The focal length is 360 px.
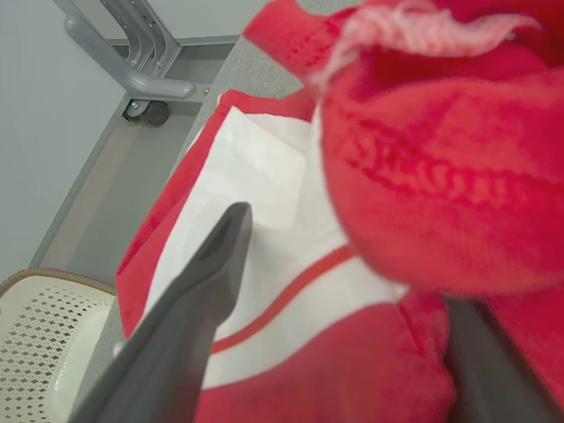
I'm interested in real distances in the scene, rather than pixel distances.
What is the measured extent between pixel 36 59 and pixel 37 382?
495 millimetres

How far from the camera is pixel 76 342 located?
1.943ft

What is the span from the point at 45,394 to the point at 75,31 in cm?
57.8

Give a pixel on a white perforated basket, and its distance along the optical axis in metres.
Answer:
(25, 352), 0.561 metres

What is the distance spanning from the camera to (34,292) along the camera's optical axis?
55.0 cm

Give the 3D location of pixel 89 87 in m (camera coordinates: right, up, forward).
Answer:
(-0.336, 0.218, 0.638)

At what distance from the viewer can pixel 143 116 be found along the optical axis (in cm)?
76.0

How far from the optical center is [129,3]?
684mm

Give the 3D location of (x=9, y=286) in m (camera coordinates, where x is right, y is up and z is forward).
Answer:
(-0.381, -0.105, 0.526)

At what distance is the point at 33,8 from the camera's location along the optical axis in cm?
53.5

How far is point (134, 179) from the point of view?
2.455 feet

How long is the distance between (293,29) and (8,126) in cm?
62.2

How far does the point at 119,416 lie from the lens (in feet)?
0.194

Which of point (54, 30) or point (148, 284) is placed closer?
point (148, 284)

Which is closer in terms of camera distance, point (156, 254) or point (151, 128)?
point (156, 254)

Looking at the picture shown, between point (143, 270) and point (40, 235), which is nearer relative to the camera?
point (143, 270)

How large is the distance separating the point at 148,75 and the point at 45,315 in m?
0.456

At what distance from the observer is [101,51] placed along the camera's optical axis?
2.051 ft
